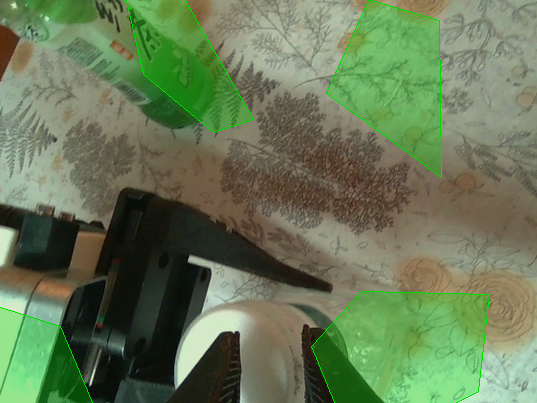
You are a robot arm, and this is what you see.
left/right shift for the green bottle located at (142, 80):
94 millimetres left
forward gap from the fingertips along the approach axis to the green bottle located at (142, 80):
220 millimetres
